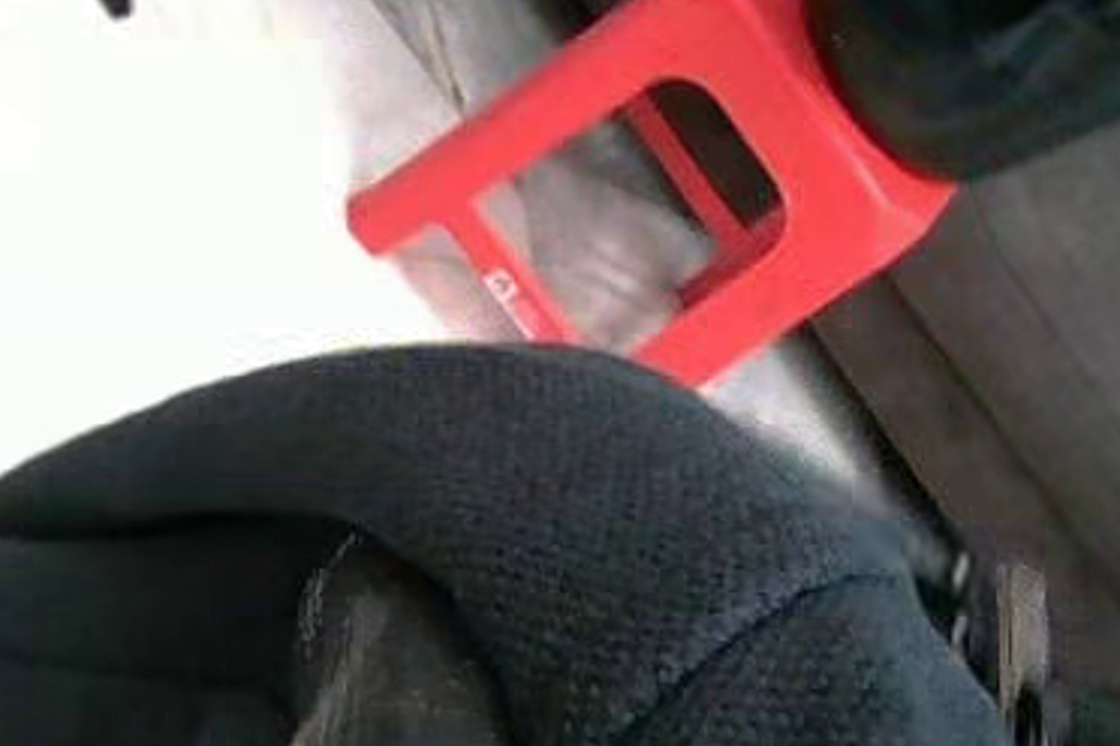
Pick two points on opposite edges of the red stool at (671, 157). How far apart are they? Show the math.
Real span ≈ 27.1 cm
Endpoints: (585, 38), (793, 325)
Apparent span = √((793 - 585)² + (325 - 38)²) = 354 px
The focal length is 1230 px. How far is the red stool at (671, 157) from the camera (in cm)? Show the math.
Depth = focal length · real span / apparent span = 1230 · 27.1 / 354 = 94.2 cm
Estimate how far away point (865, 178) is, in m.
0.865
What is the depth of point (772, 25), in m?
0.847
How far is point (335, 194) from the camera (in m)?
1.110
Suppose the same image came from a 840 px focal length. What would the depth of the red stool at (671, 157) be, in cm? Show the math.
Depth = focal length · real span / apparent span = 840 · 27.1 / 354 = 64.3 cm
